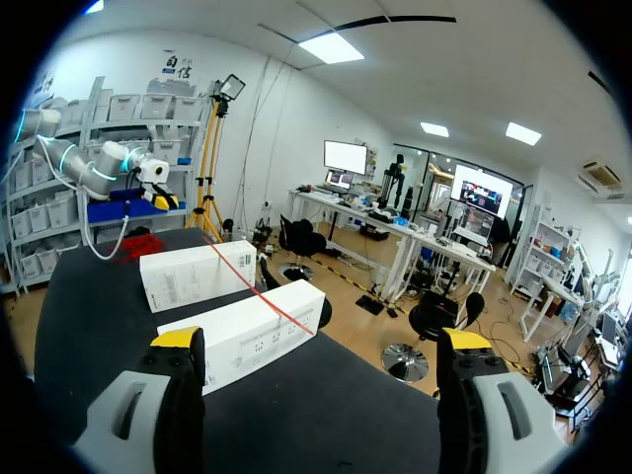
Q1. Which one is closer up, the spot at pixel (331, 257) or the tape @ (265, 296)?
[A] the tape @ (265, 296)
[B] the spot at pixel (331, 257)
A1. A

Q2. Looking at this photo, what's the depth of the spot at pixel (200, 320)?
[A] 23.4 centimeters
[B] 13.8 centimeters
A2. A

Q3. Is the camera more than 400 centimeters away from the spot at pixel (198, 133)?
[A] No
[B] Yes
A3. A

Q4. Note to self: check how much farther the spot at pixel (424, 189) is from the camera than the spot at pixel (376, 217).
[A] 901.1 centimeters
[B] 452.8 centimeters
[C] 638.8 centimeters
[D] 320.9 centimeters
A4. D

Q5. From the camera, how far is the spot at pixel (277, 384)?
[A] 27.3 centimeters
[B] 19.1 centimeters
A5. A

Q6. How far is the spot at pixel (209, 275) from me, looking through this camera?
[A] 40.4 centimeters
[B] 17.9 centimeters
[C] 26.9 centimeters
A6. A

